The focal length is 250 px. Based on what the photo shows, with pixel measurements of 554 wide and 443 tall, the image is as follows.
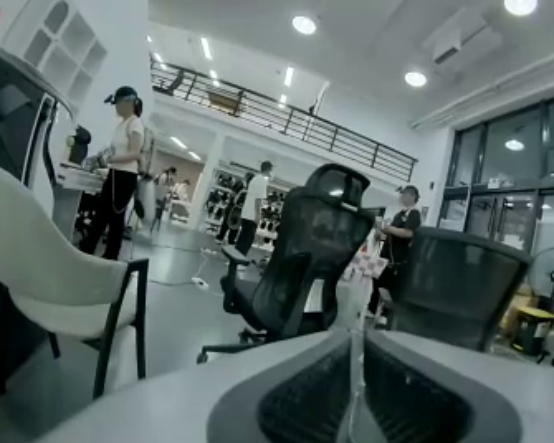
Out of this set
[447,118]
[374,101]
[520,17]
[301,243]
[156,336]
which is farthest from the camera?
[374,101]

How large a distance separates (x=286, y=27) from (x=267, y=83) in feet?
5.118

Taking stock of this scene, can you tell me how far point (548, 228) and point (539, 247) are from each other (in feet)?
1.147

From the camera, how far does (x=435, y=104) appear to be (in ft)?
17.561

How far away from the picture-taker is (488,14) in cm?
260.5

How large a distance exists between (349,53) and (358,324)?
19.844 ft

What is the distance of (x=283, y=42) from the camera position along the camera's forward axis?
5503 millimetres

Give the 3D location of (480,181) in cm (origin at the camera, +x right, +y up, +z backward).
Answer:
(438.3, 88.5, -421.7)

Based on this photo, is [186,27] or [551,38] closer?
[551,38]

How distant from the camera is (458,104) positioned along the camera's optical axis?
450.1 centimetres

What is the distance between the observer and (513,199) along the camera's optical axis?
10.845ft

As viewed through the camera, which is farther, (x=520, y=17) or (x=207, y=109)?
(x=207, y=109)

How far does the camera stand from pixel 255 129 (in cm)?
569.8

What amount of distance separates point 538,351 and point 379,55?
659.2 centimetres

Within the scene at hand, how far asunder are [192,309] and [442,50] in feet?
18.224

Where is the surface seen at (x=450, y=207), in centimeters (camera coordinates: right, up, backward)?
(404.0, 30.8, -491.8)

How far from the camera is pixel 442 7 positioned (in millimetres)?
3084

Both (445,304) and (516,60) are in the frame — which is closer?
(445,304)

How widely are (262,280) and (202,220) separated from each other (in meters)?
4.950

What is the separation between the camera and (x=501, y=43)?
2.929 meters

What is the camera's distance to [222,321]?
1.884m

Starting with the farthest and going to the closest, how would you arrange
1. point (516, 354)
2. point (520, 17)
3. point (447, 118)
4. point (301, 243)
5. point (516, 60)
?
point (447, 118) > point (516, 60) > point (520, 17) > point (516, 354) > point (301, 243)

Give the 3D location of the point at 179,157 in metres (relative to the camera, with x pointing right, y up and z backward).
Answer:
(-2.283, 1.424, -5.805)
